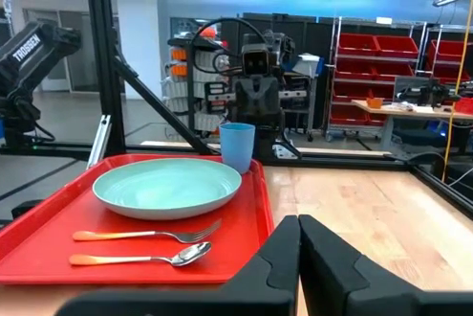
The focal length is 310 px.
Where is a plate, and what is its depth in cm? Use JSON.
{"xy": [172, 188], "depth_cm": 57.4}
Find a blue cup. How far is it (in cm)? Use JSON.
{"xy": [236, 132], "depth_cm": 63.5}
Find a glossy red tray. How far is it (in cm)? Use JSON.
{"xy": [23, 257], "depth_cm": 36.9}
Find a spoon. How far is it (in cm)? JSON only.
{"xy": [193, 253], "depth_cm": 37.4}
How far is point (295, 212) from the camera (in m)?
0.52
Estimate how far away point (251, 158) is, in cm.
68.0
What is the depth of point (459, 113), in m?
2.38
